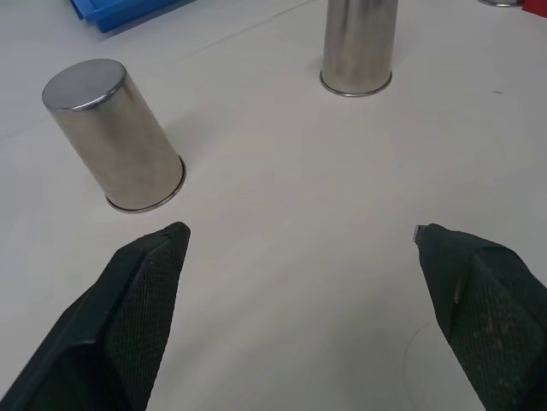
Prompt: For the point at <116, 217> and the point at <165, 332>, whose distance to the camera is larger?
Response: The point at <116, 217>.

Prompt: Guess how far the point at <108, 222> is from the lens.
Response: 9.5 inches.

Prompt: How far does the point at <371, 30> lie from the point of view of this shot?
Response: 9.4 inches.

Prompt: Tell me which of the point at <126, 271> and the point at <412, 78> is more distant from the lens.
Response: The point at <412, 78>.

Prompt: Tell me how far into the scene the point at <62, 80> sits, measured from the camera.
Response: 7.4 inches.

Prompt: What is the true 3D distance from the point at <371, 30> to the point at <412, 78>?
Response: 2.8 inches.

